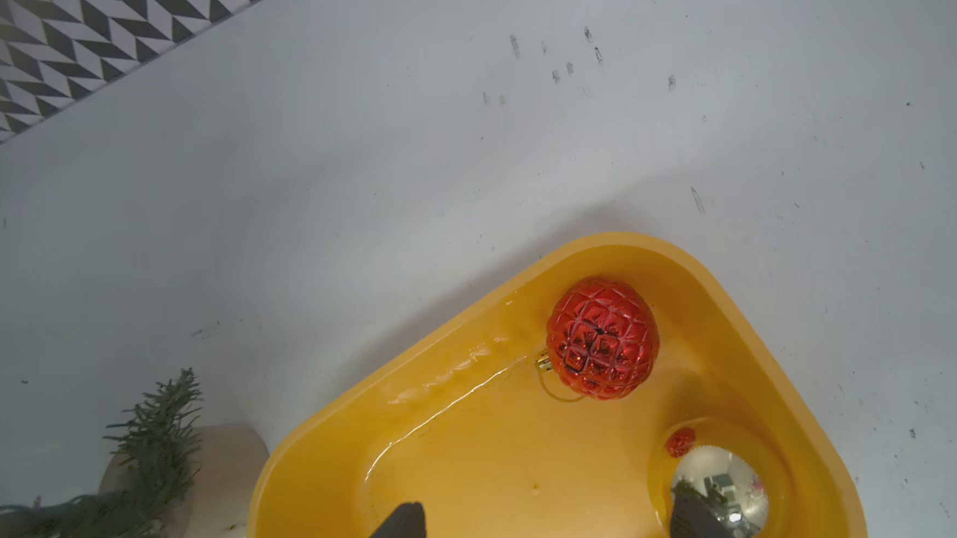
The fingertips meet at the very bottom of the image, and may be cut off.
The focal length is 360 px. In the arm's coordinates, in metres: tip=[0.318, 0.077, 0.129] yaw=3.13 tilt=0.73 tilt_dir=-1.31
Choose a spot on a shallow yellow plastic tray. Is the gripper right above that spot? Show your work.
Shallow yellow plastic tray: pixel (532, 475)
Spot straight below the gripper: (572, 458)
Error right in the image ≈ -0.023 m
Error up in the image ≈ -0.009 m
Image right, in the arm's axes = (cos(yaw), sin(yaw)) = (cos(3.13), sin(3.13)) = (-1.000, 0.012)
Image up, in the arm's axes = (-sin(yaw), cos(yaw)) = (-0.012, -1.000)
Move = error right * image right + error up * image up = -0.023 * (-1.000, 0.012) + (-0.009) * (-0.012, -1.000) = (0.023, 0.009) m
Target = tip + move = (0.318, 0.077) + (0.023, 0.009) = (0.341, 0.086) m
Distance to move = sqrt(0.023^2 + 0.009^2) = 0.025 m
Lined up (within 0.02 m)? 0.025 >= 0.02, so no
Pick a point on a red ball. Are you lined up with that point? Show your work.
Red ball: pixel (604, 342)
Spot straight below the gripper: (572, 458)
Error right in the image ≈ 0.020 m
Error up in the image ≈ 0.053 m
Image right, in the arm's axes = (cos(yaw), sin(yaw)) = (cos(3.13), sin(3.13)) = (-1.000, 0.012)
Image up, in the arm's axes = (-sin(yaw), cos(yaw)) = (-0.012, -1.000)
Move = error right * image right + error up * image up = 0.020 * (-1.000, 0.012) + 0.053 * (-0.012, -1.000) = (-0.021, -0.053) m
Target = tip + move = (0.318, 0.077) + (-0.021, -0.053) = (0.297, 0.024) m
Distance to move = sqrt((-0.021)^2 + (-0.053)^2) = 0.057 m
Lined up (within 0.02 m)? 0.057 >= 0.02, so no
